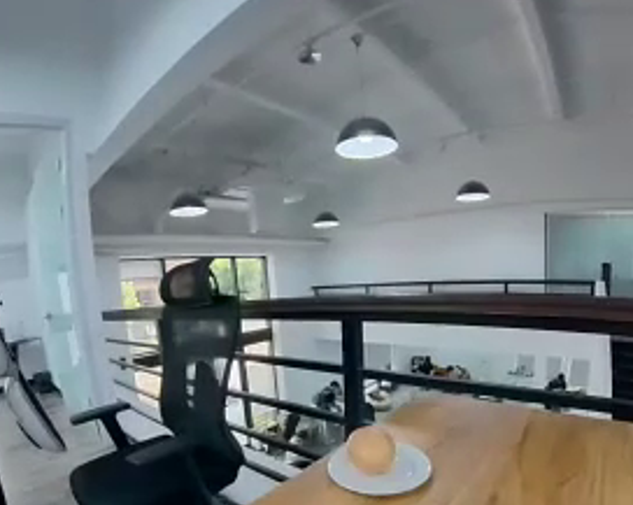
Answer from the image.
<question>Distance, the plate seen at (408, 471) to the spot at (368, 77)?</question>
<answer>16.3 feet</answer>
